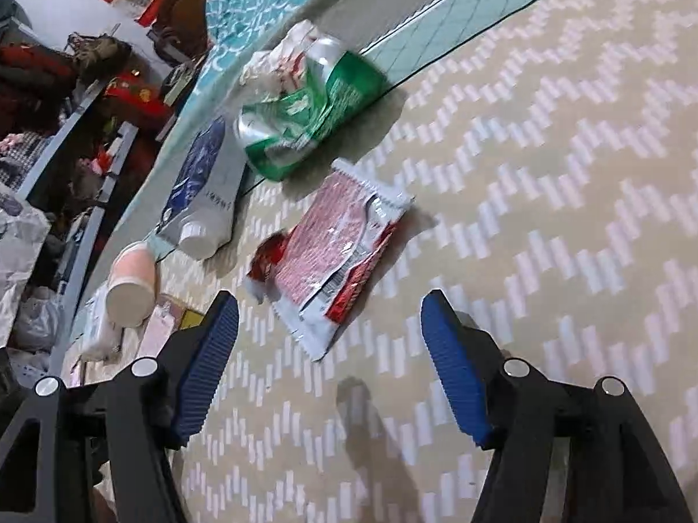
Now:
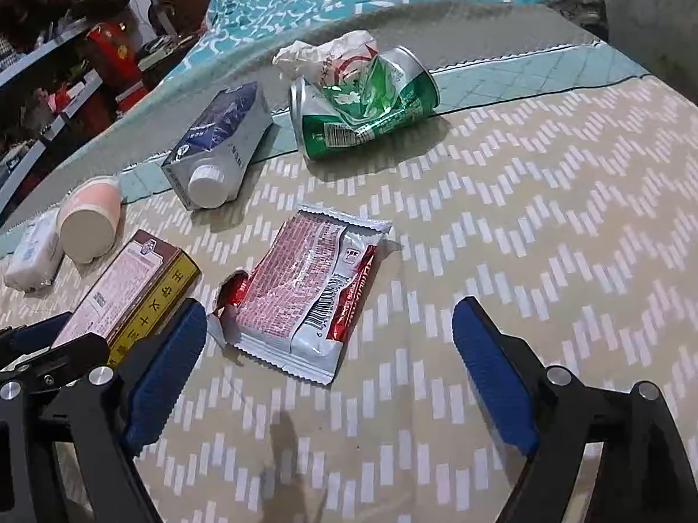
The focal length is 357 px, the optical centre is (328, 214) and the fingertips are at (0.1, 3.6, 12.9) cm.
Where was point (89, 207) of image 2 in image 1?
[123, 280]
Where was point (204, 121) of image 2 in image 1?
[182, 176]
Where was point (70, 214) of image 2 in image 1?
[109, 292]
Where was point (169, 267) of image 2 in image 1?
[179, 325]
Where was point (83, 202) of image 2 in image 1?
[119, 276]
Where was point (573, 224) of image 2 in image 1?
[552, 194]
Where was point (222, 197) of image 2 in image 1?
[211, 246]
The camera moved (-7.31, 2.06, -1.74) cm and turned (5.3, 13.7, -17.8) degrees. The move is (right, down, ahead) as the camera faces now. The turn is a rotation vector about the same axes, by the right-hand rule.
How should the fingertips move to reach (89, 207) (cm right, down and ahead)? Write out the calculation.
In image 1: (123, 280)
Lens distortion: noticeable, but triangulation still works here
Corrected for the turn = (123, 280) rotated by (-5.3, -13.7, 17.8) degrees = (-35, 235)
Disparity in x = -35 - 89 = -124 px
Pixels from centre = -35 - 328 = -363 px
Depth = (focal length · move right - pixels from centre · move ahead) / disparity = (357 · (-7.31) - (-363) · (-1.74)) / (-124) = (-2609.67 - 631.62) / (-124) = -3241.29 / (-124) = 26.1 cm
Right of the camera ≈ -21.0 cm
Down from the camera ≈ -0.6 cm
Offset = (right, down, depth) - fingertips = (-21.0, -0.6, 26.1) - (0.1, 3.6, 12.9) = (-21.1, -4.2, 13.2) cm
Would closing now pinch that exact spot? no
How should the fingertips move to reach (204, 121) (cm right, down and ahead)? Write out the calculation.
In image 1: (182, 176)
Lens distortion: small
Corrected for the turn = (182, 176) rotated by (-5.3, -13.7, 17.8) degrees = (90, 144)
Disparity in x = 90 - 204 = -114 px
Pixels from centre = 90 - 328 = -238 px
Depth = (focal length · move right - pixels from centre · move ahead) / disparity = (357 · (-7.31) - (-238) · (-1.74)) / (-114) = (-2609.67 - 414.12) / (-114) = -3023.79 / (-114) = 26.5 cm
Right of the camera ≈ -9.9 cm
Down from the camera ≈ -7.4 cm
Offset = (right, down, depth) - fingertips = (-9.9, -7.4, 26.5) - (0.1, 3.6, 12.9) = (-10.0, -11.0, 13.6) cm
Would closing now pinch that exact spot? no
